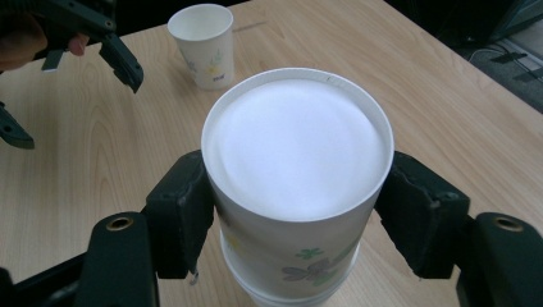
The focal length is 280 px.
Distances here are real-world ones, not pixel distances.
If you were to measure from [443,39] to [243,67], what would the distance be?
1.37 m

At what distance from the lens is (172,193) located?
68 millimetres

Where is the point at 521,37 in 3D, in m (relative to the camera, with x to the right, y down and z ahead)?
(1.251, -0.577, 1.382)

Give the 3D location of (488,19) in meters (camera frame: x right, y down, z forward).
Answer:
(0.935, -0.574, 1.188)

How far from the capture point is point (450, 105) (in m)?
0.33

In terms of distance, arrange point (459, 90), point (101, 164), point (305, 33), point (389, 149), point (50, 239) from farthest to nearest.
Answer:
point (305, 33)
point (459, 90)
point (101, 164)
point (50, 239)
point (389, 149)

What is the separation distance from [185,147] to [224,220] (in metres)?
0.24

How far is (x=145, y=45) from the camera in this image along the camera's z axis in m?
0.42

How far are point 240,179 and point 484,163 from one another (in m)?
0.30

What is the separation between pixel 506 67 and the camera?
1.28 metres

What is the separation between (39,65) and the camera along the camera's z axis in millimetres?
402

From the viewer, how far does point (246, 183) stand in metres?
0.08

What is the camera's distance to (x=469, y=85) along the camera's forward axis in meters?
0.35

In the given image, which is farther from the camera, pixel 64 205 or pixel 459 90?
pixel 459 90

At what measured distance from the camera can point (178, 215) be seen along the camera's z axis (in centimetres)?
6.7

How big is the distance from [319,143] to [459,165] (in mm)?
266

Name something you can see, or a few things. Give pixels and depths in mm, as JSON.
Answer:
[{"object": "top cup", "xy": [297, 166], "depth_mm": 81}]

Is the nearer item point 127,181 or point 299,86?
point 299,86
